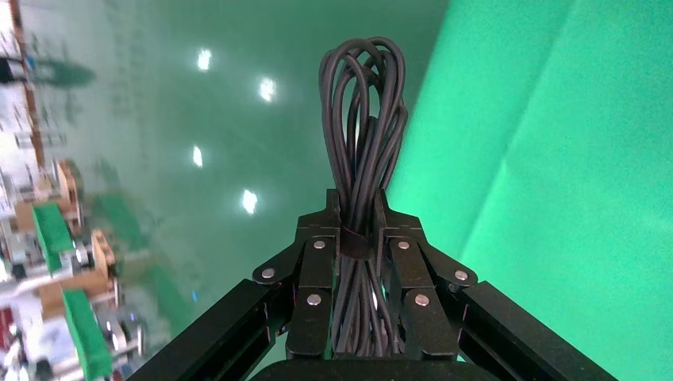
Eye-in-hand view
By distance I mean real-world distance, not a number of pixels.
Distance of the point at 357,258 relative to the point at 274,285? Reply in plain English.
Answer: The point at 274,285 and the point at 357,258 are 0.061 meters apart.
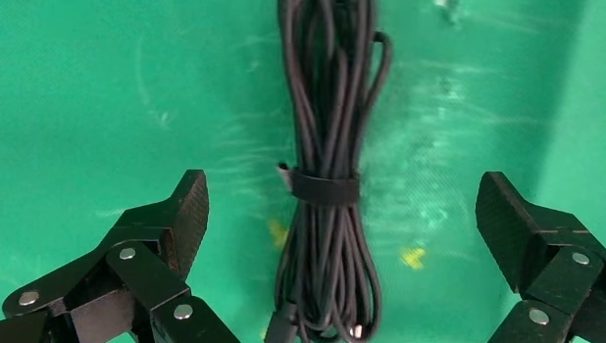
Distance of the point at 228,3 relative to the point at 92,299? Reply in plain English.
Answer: The point at 92,299 and the point at 228,3 are 0.130 meters apart.
